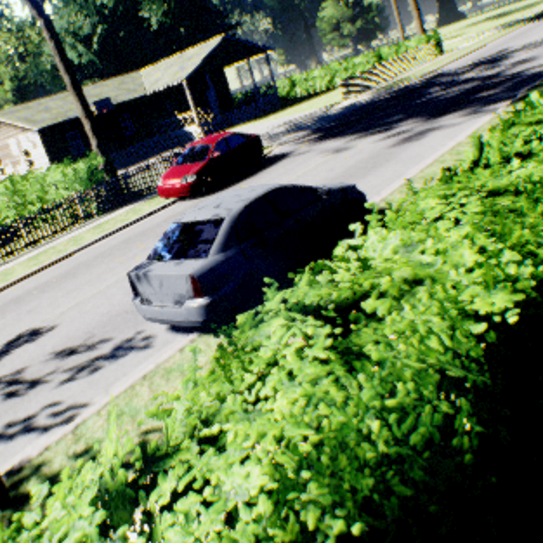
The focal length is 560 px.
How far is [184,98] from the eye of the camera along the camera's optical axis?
4559 centimetres

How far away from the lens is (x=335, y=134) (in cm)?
2311

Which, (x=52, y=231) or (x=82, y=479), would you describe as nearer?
(x=82, y=479)

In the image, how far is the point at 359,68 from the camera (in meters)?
47.1

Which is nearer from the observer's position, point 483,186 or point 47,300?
point 483,186

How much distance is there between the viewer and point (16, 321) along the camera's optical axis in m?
11.5

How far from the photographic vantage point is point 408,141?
17.7 meters

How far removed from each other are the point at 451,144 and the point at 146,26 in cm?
4840

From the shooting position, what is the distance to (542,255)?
12.9 ft

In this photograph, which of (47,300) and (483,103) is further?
(483,103)

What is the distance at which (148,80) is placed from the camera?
1722 inches

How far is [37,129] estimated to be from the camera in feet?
112

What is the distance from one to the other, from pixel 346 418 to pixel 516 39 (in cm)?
4205

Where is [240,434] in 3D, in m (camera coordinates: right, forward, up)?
(-0.16, 2.60, -0.74)

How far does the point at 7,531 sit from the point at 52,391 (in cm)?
618

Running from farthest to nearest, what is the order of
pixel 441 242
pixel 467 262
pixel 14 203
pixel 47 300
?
pixel 14 203 → pixel 47 300 → pixel 441 242 → pixel 467 262

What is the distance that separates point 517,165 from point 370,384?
3711 millimetres

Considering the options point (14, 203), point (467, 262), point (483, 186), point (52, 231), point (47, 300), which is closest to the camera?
point (467, 262)

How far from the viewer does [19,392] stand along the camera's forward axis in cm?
816

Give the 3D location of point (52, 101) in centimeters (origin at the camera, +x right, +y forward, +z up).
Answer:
(-1687, 3980, 1317)

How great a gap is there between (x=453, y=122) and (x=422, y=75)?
56.1 ft

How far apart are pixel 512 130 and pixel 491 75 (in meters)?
21.6

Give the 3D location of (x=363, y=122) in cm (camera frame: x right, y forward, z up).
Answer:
(365, 2397, 630)
